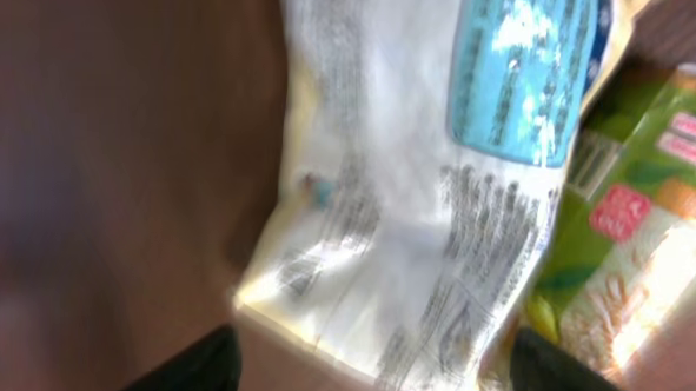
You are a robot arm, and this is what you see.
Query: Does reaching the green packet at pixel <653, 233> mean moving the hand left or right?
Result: right
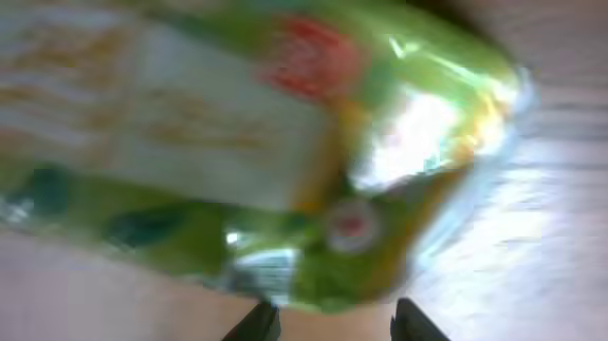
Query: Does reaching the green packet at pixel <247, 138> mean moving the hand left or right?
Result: left
